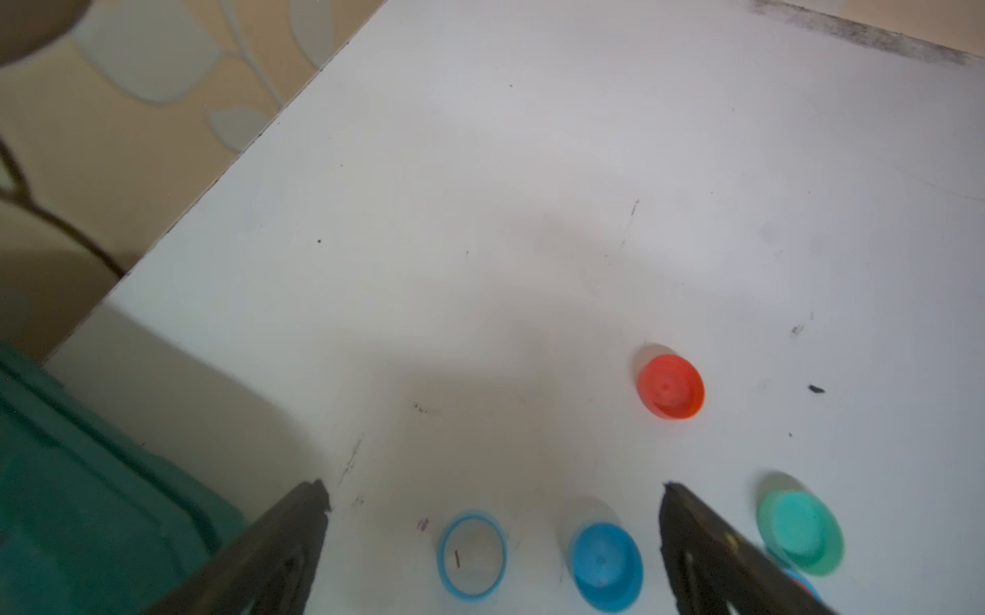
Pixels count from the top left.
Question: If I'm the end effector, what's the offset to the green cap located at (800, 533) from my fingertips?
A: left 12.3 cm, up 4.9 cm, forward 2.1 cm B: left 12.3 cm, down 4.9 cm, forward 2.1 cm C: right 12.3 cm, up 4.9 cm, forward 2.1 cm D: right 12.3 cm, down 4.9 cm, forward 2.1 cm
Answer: D

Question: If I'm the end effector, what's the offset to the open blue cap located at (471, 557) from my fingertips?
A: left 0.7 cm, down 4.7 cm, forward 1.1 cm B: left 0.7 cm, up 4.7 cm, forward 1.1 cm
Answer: A

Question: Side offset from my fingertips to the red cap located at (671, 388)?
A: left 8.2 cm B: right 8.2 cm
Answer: B

